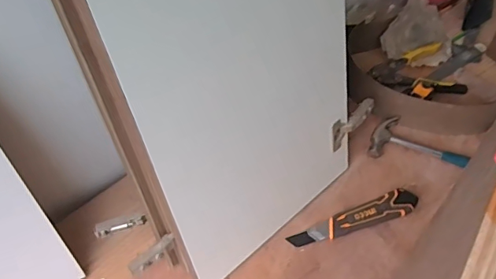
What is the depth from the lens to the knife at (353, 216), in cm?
78.6
